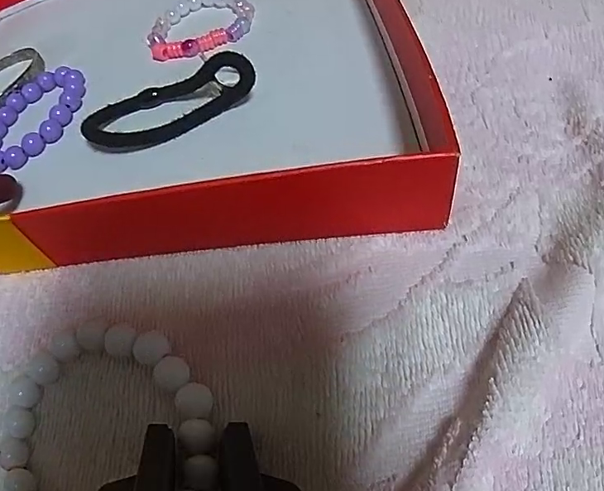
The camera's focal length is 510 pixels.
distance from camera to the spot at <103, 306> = 14.3 cm.
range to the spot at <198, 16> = 23.7 cm.
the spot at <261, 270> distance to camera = 14.6 cm.
